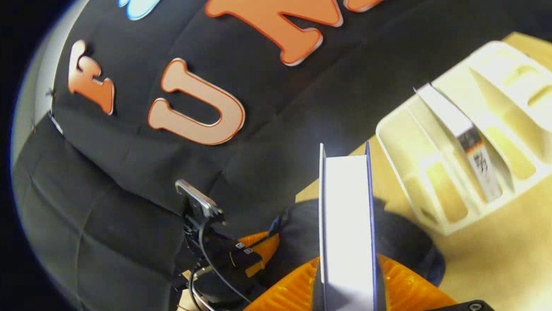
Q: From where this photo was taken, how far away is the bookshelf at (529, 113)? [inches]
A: Around 6.6 inches.
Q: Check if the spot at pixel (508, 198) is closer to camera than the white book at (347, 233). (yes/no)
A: No.
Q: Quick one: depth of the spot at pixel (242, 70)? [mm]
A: Around 527 millimetres.
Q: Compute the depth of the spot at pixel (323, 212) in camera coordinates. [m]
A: Around 0.141 metres.
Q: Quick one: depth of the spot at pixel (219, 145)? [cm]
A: Around 71.9 centimetres.
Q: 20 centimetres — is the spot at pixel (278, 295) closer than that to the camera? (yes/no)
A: Yes.
